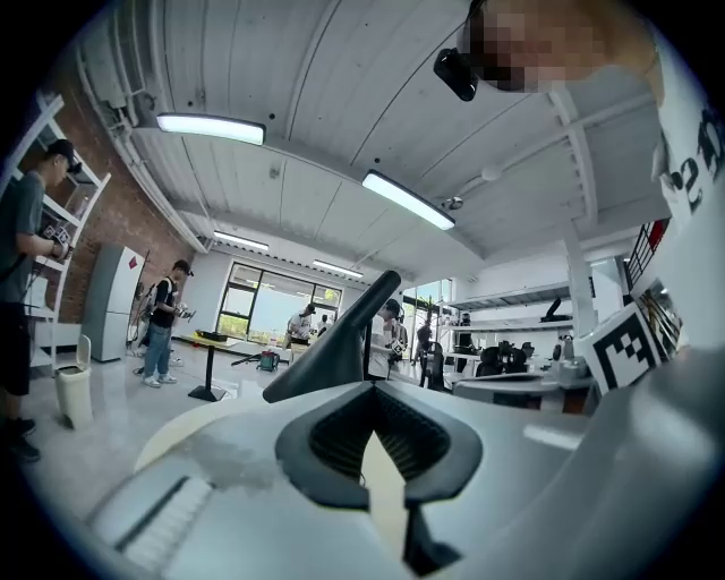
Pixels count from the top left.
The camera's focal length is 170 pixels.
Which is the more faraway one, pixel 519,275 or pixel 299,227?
pixel 519,275
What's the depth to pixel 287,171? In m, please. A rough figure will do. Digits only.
1.6
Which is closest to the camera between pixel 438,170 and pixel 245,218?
pixel 438,170
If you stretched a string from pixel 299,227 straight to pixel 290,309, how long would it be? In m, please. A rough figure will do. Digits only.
2.4
